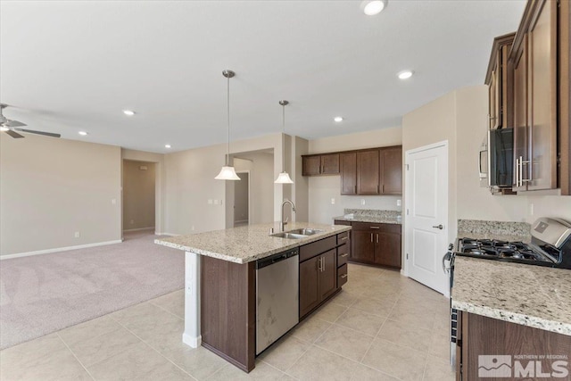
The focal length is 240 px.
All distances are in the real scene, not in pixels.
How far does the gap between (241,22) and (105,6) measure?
93 cm

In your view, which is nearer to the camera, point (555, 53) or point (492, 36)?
point (555, 53)

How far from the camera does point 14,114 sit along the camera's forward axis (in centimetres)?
385

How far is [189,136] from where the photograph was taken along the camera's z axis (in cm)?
544

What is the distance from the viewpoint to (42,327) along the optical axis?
245cm

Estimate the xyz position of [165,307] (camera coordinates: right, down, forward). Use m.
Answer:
(-1.48, 1.44, 2.92)

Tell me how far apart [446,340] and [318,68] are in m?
2.94

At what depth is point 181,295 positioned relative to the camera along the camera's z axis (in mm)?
3238

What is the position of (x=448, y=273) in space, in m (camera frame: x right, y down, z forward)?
(1.65, 0.84, 2.41)

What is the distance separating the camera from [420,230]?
3.64 metres

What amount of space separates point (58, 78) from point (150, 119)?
150cm

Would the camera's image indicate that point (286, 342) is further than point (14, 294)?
No

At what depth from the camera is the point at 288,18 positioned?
176 cm

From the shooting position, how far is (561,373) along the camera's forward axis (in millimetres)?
895

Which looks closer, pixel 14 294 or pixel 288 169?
pixel 14 294

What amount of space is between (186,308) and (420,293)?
299cm

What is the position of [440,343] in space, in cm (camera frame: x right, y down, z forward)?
(142, 140, 218)

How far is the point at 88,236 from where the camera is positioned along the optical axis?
20.0 ft

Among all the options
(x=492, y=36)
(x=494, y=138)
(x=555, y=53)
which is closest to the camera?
(x=555, y=53)

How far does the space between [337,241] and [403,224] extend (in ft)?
5.11

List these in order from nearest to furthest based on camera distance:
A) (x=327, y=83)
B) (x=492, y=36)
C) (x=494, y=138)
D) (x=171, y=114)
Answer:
(x=494, y=138) → (x=492, y=36) → (x=327, y=83) → (x=171, y=114)

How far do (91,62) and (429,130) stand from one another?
13.7 feet

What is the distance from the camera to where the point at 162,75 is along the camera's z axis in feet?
8.62
